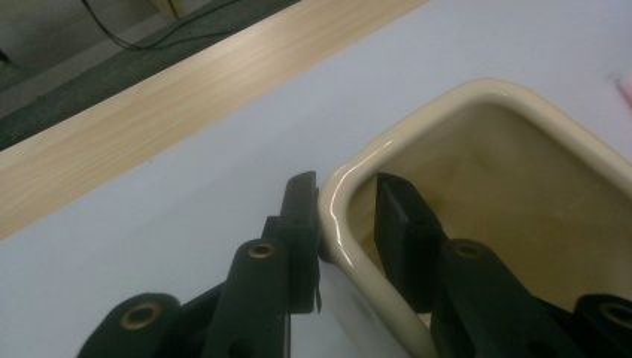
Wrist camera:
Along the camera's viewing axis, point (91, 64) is 123.0 centimeters out.
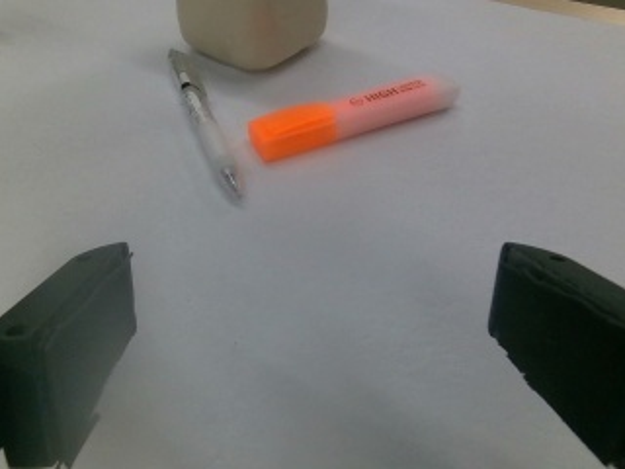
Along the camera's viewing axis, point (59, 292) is 6.8 centimeters out.
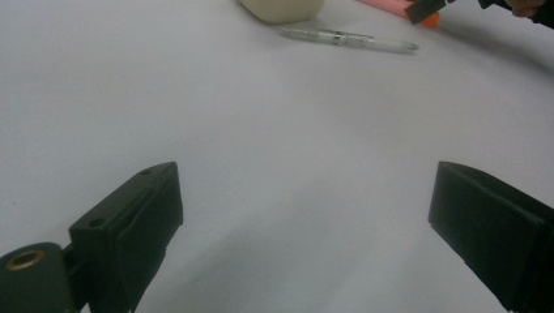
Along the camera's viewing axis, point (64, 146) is 15.3 centimeters out.
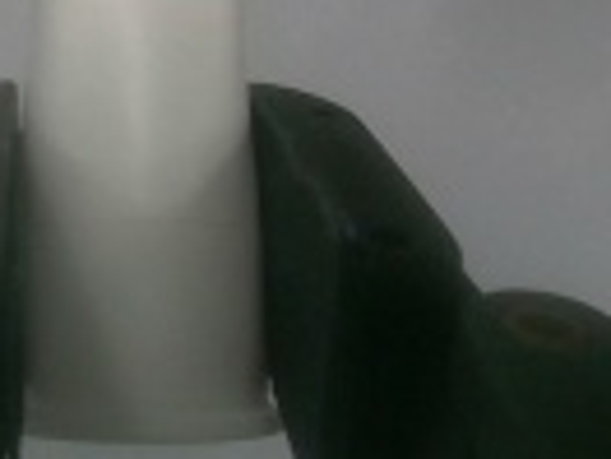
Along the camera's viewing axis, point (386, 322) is 7.9 centimeters out.
